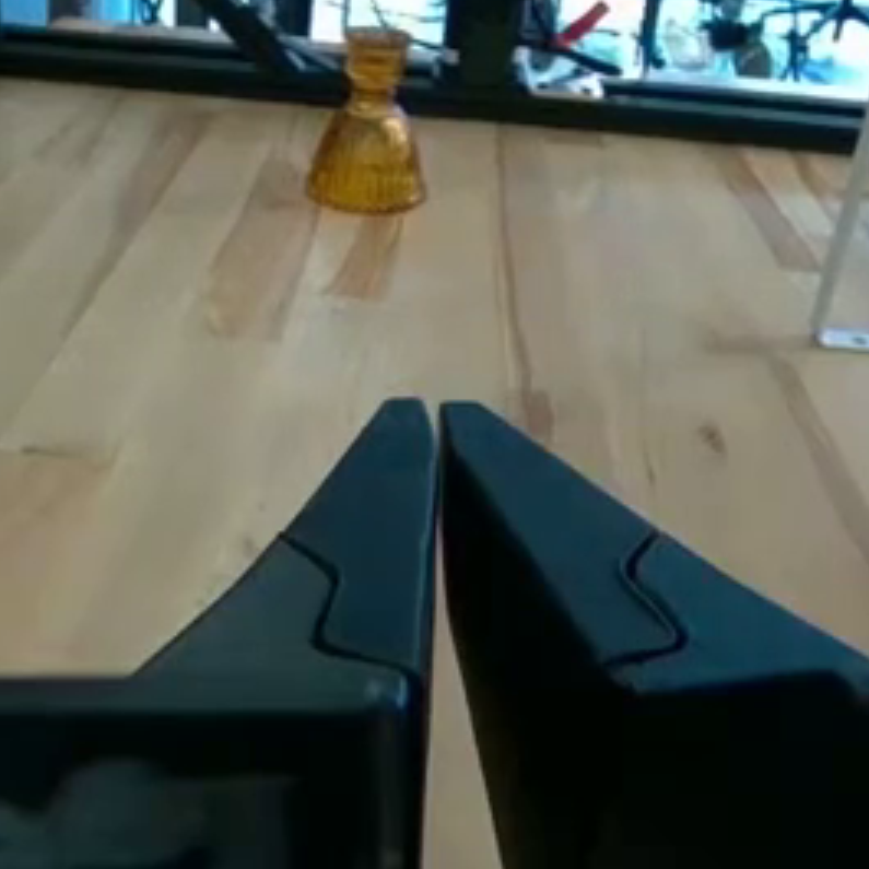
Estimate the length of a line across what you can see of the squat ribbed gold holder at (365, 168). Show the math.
Real size: about 9.7 cm
Opposite edges: (367, 31), (367, 211)
Size in pixels = 211 - 31 = 180 px
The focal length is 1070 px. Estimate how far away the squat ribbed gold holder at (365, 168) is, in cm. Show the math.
Depth = focal length * real size / size in pixels = 1070 * 9.7 / 180 = 57.7 cm
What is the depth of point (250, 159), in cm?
64.6
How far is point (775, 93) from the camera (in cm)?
77.1
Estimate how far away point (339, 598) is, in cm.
6.6
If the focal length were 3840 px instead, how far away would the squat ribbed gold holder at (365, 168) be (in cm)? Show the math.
Depth = focal length * real size / size in pixels = 3840 * 9.7 / 180 = 206.9 cm
